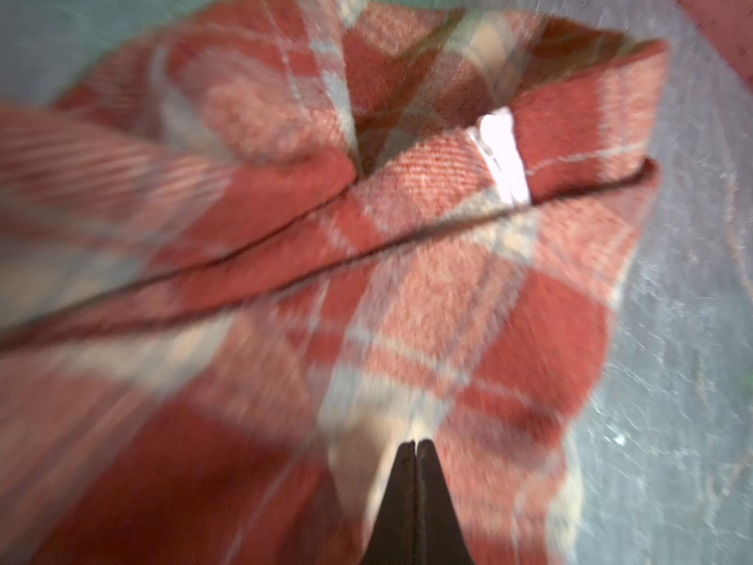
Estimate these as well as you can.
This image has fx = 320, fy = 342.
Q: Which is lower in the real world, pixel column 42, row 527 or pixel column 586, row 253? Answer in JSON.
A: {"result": "pixel column 42, row 527"}
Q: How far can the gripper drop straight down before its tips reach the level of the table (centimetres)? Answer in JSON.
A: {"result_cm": 3.6}
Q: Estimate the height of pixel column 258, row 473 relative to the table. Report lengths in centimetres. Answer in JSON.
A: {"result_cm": 2.5}
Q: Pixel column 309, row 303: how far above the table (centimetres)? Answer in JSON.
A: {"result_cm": 3.3}
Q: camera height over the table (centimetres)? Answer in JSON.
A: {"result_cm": 13.2}
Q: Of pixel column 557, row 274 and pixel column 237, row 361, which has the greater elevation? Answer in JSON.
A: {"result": "pixel column 557, row 274"}
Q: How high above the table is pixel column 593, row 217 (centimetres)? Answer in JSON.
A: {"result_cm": 6.2}
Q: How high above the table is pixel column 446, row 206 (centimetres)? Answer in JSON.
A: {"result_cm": 5.0}
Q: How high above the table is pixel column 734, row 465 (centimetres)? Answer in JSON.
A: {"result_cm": 0.0}
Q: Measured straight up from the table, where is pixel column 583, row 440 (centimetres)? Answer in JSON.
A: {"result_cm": 0.0}
